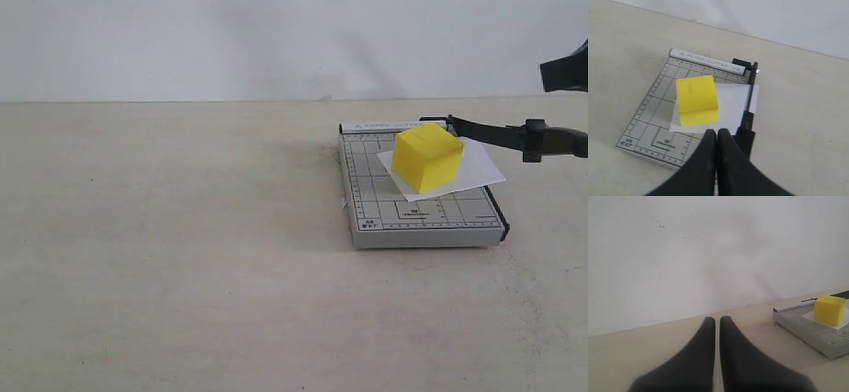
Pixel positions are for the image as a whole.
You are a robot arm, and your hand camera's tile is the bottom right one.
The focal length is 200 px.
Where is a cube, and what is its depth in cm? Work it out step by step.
Location: (829, 310)
Opposite edges: (826, 324), (832, 296)
Apparent size = √((832 − 826)² + (324 − 296)²) = 29 px
Physical size ≈ 8.4 cm
Depth = focal length × physical size / apparent size = 200 × 8.4 / 29 = 57.9 cm
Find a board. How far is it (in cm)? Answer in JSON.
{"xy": [816, 334], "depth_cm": 51.0}
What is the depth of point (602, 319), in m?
0.662
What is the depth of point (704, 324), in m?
0.101
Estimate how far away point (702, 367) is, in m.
0.063
